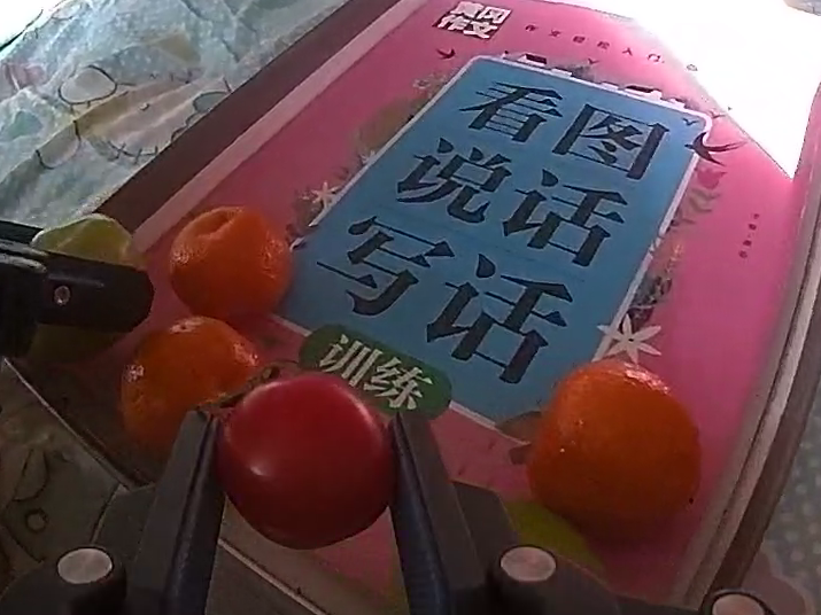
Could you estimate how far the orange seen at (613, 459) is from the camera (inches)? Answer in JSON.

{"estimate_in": 5.4}

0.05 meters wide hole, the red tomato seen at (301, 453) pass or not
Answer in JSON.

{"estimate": true}

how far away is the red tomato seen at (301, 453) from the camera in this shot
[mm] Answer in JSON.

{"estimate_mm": 102}

